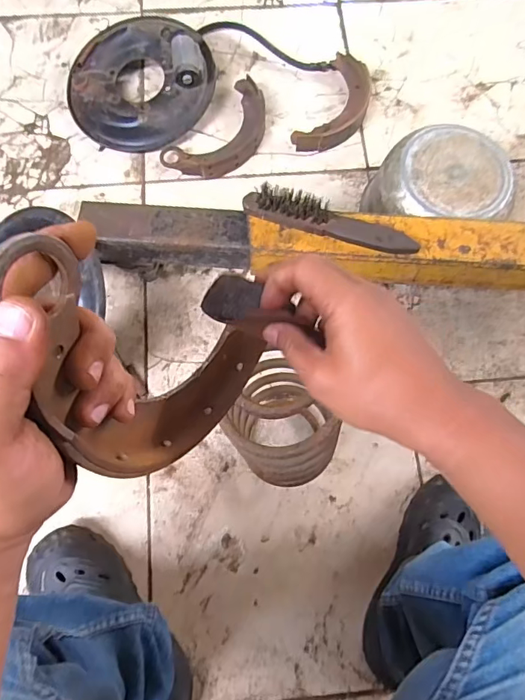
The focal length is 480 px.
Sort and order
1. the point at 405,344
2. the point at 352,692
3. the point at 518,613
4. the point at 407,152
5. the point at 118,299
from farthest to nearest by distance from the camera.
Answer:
the point at 118,299 > the point at 407,152 > the point at 352,692 > the point at 518,613 > the point at 405,344

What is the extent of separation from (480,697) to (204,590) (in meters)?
0.432

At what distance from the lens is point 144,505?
0.691m

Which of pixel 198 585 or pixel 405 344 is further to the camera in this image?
pixel 198 585

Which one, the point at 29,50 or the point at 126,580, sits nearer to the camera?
the point at 126,580

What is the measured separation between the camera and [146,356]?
751mm

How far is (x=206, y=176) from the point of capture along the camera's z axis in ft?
2.704

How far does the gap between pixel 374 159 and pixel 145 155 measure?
0.410m

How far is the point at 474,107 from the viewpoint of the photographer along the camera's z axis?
885mm

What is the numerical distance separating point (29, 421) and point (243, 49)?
95.3 cm

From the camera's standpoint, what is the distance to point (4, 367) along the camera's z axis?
0.158m

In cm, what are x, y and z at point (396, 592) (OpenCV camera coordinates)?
(15.2, 27.5, 54.0)

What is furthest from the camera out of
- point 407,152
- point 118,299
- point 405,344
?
point 118,299

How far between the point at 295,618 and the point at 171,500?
23.5 cm

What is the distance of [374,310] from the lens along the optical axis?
251mm

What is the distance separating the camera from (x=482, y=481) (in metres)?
0.237

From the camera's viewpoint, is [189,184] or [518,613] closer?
[518,613]

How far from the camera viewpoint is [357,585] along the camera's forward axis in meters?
0.666

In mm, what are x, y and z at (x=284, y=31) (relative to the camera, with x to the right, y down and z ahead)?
(43, -619, 927)

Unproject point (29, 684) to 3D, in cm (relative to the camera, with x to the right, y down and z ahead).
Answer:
(-14.4, 20.6, 29.4)

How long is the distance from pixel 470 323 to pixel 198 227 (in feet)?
1.510

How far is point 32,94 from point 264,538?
0.885 meters

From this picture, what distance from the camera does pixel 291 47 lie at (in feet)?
2.983
